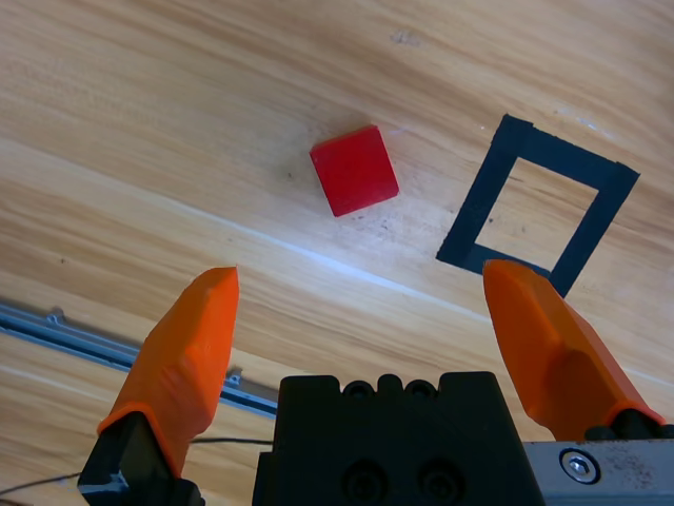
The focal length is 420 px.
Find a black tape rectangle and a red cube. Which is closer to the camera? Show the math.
Black tape rectangle: pixel (482, 189), depth ~ 27.5 cm
Red cube: pixel (353, 170), depth ~ 23.1 cm
Comparison: 23.1 < 27.5
Answer: red cube
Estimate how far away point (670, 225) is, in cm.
28.4
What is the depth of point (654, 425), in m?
0.078
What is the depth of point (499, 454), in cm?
6.4
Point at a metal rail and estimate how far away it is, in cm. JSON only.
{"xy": [64, 327], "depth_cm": 29.8}
